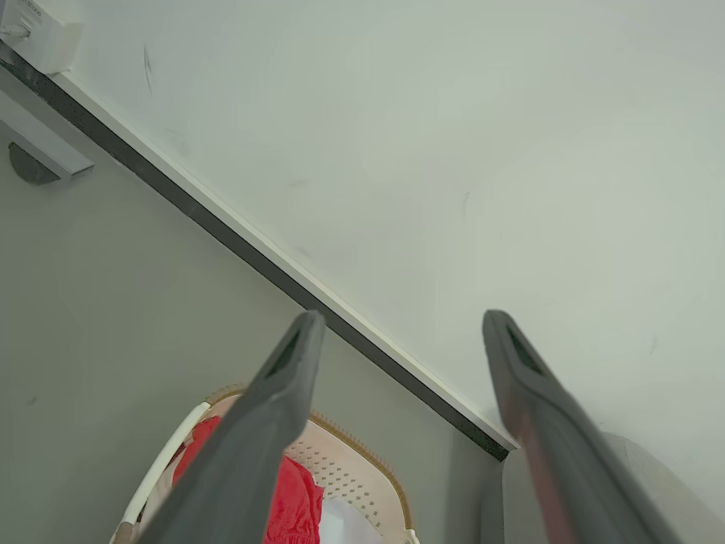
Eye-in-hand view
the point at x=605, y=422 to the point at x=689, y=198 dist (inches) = 18.9
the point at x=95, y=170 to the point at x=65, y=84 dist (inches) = 5.1
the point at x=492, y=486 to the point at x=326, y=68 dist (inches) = 29.4
